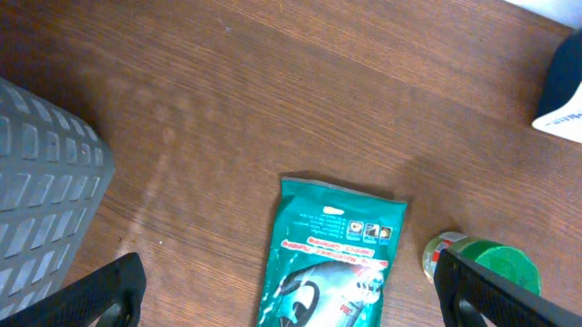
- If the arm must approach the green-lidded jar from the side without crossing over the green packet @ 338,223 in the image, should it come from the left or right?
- Right
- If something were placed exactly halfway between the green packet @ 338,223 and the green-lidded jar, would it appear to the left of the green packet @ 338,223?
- No
